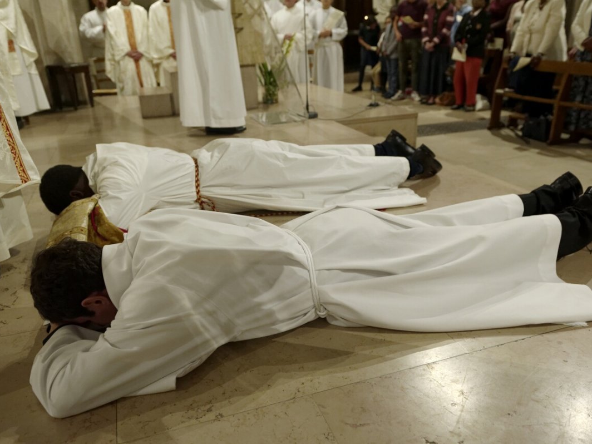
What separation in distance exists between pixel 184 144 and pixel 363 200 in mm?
2295

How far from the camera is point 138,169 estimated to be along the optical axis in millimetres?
3067

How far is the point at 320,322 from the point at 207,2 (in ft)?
12.4

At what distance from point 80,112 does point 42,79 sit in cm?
87

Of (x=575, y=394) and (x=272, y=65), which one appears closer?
(x=575, y=394)

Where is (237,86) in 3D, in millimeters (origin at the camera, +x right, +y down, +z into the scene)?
(-573, -1324, 5041)

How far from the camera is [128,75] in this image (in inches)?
375

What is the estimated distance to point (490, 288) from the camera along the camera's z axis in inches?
82.3

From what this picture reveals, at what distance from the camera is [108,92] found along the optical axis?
10.3m

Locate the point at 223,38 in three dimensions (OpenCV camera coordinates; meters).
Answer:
(-0.68, -1.74, 4.89)

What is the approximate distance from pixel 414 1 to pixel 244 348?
8326mm

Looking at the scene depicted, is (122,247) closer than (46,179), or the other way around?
(122,247)

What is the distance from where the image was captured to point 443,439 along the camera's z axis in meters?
1.57

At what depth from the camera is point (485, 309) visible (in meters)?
2.06

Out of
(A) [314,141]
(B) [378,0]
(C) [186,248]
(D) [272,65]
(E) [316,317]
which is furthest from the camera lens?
(B) [378,0]

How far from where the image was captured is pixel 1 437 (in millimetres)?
1699

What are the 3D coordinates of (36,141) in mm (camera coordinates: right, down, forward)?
(-2952, -921, 5901)

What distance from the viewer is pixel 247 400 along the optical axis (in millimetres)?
1789

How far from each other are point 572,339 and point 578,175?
3050mm

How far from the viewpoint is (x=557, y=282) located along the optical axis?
85.8 inches

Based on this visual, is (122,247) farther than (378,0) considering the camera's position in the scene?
No

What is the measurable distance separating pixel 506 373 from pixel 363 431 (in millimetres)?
592

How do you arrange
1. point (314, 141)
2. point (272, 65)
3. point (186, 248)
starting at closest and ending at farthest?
point (186, 248) < point (314, 141) < point (272, 65)
